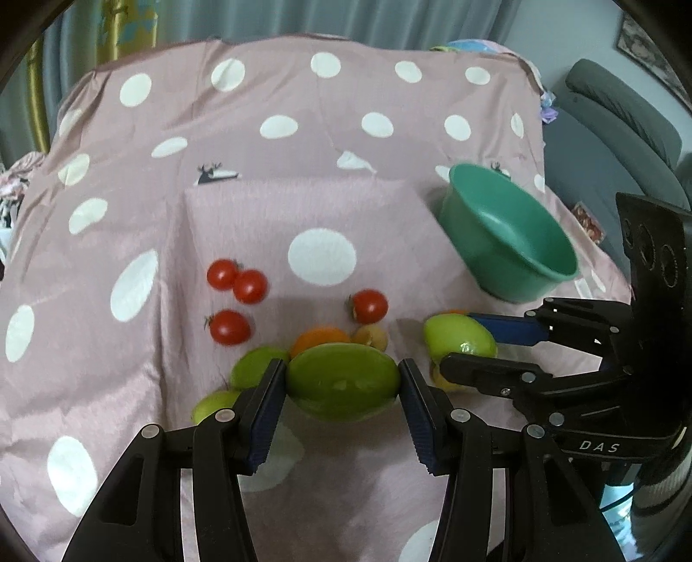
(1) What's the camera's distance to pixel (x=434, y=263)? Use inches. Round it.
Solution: 10 inches
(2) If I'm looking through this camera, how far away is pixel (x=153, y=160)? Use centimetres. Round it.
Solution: 31 centimetres
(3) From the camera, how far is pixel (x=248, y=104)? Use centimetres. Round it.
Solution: 38 centimetres
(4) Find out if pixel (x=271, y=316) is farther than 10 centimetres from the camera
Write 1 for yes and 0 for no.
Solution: 1
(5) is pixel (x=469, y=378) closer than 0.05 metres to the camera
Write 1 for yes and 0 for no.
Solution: 0
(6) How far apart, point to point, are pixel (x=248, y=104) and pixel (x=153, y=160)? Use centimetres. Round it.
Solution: 21 centimetres
